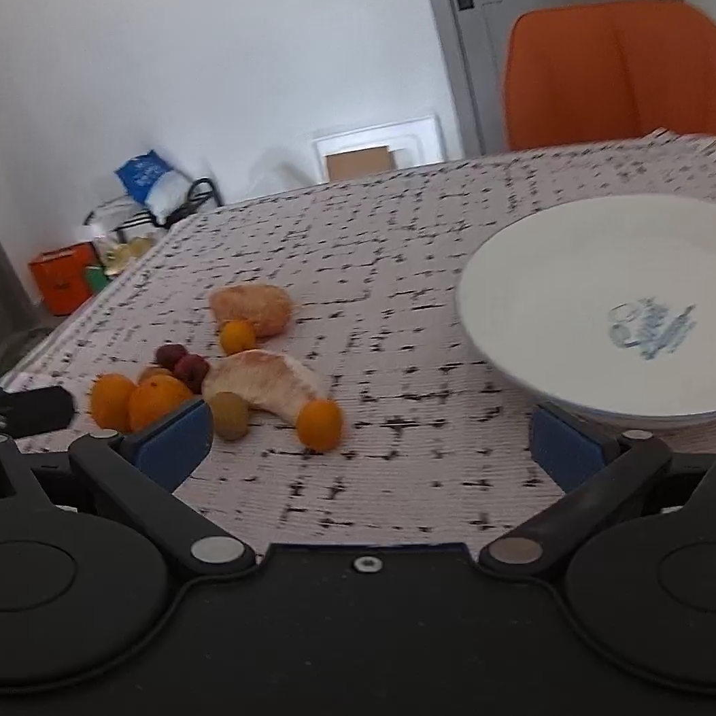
1. If a marble started at the white bowl at x=544, y=269 and rolled straight toward the left edge of the photo, would it cross the photo's centre line?
(A) yes (B) no
(A) yes
2. Pushing the white bowl at x=544, y=269 from its left side in the image, would it travel toward the edge or the middle of the photo?
(A) the edge (B) the middle
(A) the edge
